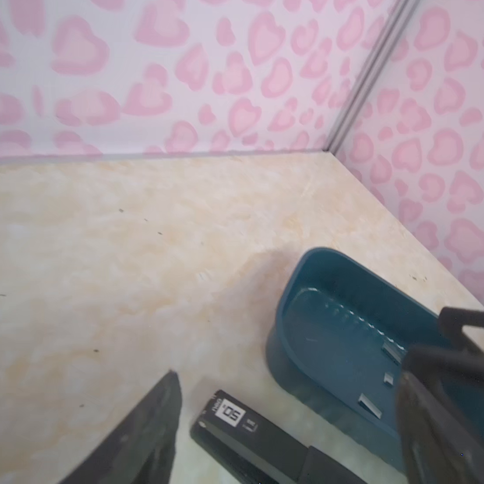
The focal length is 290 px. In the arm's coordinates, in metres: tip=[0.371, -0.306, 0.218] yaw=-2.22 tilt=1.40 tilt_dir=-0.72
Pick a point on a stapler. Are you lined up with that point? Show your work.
Stapler: at (240, 427)
Going straight down, the gripper lands: below the picture
Error right in the picture ~ 0.031 m
Error up in the picture ~ 0.046 m
Picture right, in the arm's axes = (cos(yaw), sin(yaw)) = (cos(-2.22), sin(-2.22)) = (-0.605, -0.797)
Picture up, in the arm's axes = (-sin(yaw), cos(yaw)) = (0.797, -0.605)
Move = error right * picture right + error up * picture up = 0.031 * (-0.605, -0.797) + 0.046 * (0.797, -0.605) = (0.018, -0.053) m
Goal = tip + move = (0.371, -0.306) + (0.018, -0.053) = (0.389, -0.359) m
Distance to move = sqrt(0.018**2 + (-0.053)**2) = 0.056 m
Lined up (within 0.02 m)? 0.056 >= 0.02, so no
